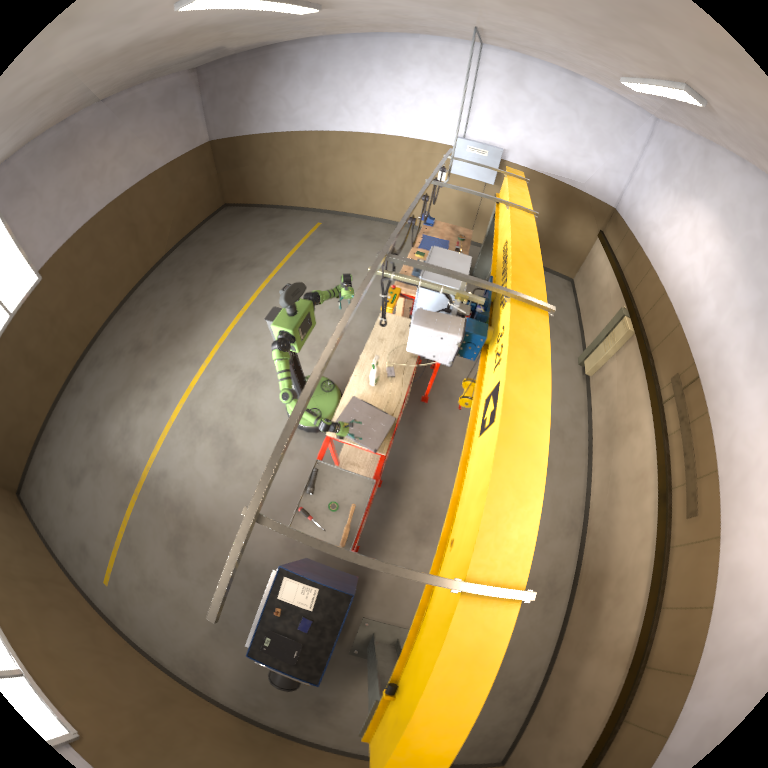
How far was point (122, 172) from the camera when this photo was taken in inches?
97.30

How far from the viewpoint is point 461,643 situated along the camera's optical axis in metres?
0.650

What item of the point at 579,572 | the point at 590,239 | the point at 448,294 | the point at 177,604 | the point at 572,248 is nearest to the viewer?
the point at 448,294

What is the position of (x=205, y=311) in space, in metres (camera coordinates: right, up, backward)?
(-2.509, 1.019, -3.566)

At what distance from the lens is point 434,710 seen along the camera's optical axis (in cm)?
51.5

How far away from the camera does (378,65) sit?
7.824 feet

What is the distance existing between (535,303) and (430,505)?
196.5 cm

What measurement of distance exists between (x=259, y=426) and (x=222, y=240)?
388.5 cm

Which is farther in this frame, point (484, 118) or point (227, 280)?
point (227, 280)

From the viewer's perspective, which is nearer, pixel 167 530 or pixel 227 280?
pixel 167 530

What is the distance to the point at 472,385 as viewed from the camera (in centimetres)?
258.1

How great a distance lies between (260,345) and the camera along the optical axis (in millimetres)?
3314

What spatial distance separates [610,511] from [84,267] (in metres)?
7.420

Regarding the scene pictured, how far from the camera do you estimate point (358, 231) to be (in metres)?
4.610

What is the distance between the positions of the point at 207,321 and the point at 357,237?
2.722 metres

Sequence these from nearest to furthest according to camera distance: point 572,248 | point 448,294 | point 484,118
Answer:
point 448,294
point 484,118
point 572,248

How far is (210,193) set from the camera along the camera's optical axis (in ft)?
15.069

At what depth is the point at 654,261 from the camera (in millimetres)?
2133

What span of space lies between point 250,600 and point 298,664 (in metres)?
1.169

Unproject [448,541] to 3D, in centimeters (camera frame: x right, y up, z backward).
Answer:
(28.8, -70.4, -117.7)

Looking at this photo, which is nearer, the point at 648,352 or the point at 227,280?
the point at 648,352

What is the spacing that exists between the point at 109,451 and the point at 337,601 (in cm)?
332.0

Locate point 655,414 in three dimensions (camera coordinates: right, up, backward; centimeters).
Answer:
(242.8, -27.3, -185.6)
